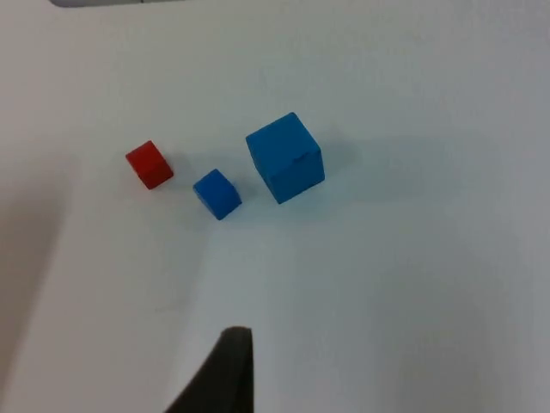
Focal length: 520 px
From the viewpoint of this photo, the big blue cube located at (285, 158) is 438 millimetres away.
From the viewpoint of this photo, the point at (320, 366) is 403 millimetres away.
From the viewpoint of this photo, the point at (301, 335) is 416 millimetres away.
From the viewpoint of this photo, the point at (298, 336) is 416 millimetres away.
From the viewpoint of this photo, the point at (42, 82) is 599 millimetres away.
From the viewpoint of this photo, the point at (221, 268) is 456 millimetres away.
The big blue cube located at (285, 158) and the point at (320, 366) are 169 millimetres apart.
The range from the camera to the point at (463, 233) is 435 millimetres.
